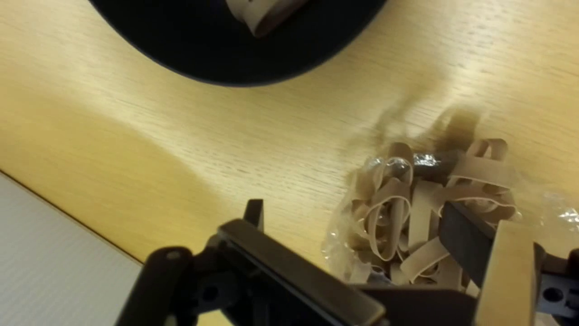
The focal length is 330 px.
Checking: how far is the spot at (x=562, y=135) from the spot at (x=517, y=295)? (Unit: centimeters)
around 18.0 centimeters
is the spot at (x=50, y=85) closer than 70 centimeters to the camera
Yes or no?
yes
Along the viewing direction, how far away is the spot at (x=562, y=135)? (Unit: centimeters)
around 21.1 centimeters
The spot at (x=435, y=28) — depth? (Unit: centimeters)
around 19.9 centimeters
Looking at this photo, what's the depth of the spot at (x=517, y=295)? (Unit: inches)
around 3.3 inches
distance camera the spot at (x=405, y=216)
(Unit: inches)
around 9.0 inches
